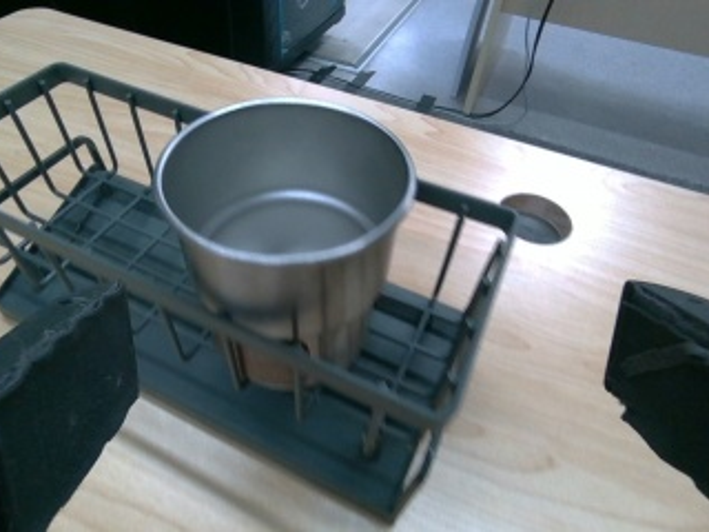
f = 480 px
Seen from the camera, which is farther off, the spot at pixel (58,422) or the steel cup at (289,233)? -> the steel cup at (289,233)
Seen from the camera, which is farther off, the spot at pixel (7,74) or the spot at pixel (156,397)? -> the spot at pixel (7,74)
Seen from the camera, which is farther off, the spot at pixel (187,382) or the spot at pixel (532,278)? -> the spot at pixel (532,278)
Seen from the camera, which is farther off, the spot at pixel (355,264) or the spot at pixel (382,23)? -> the spot at pixel (382,23)
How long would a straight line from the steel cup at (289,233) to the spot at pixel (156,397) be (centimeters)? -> 11.4 cm
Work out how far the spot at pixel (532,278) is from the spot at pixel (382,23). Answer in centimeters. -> 205.0 cm
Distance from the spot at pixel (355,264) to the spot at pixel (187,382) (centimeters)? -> 13.0 cm
